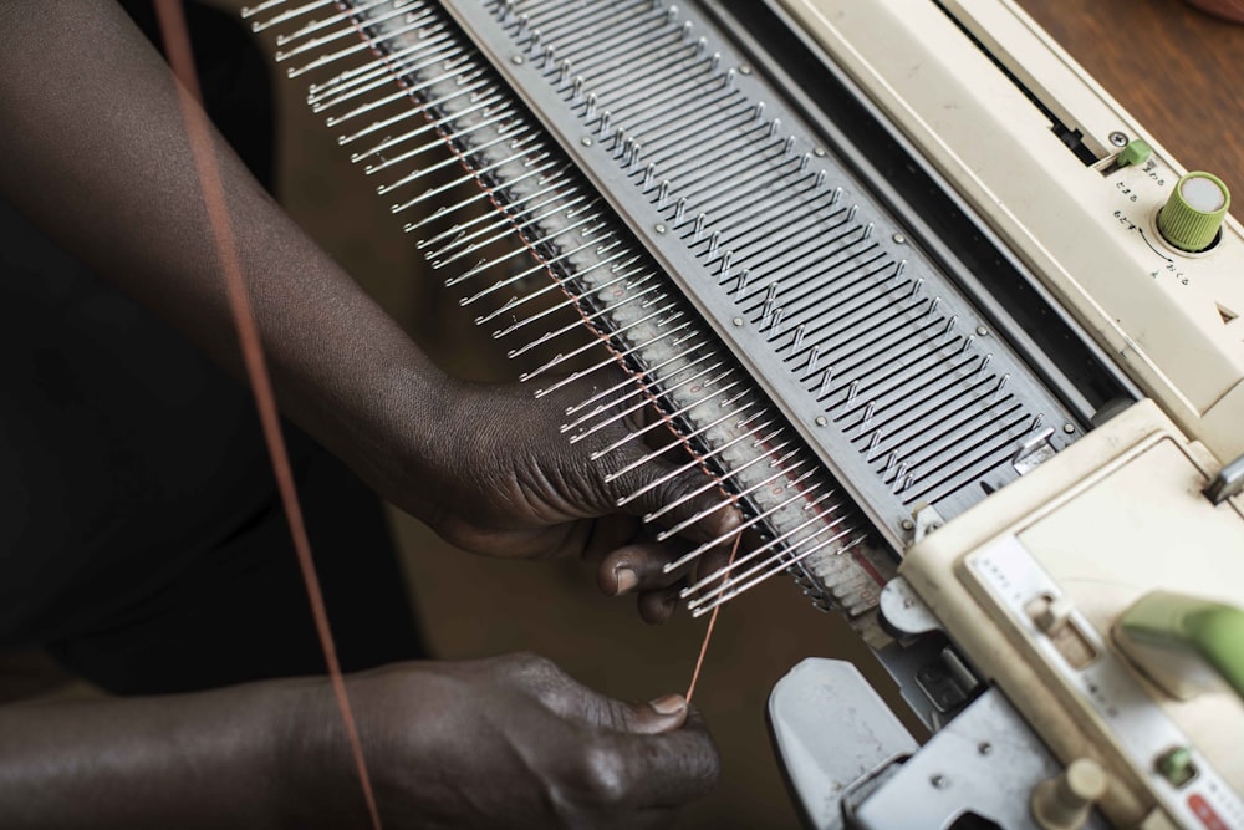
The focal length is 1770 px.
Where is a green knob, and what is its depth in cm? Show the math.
Position in the image: (1194, 212)
Edges: (1176, 247), (1214, 176)
Size in the image = √((1214 - 1176)² + (247 - 176)²) = 81 px
Real size ≈ 2.7 cm
Depth = focal length × real size / size in the image = 1770 × 2.7 / 81 = 59.0 cm
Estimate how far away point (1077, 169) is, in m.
0.613
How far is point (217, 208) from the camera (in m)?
0.679
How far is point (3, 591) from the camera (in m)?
0.702
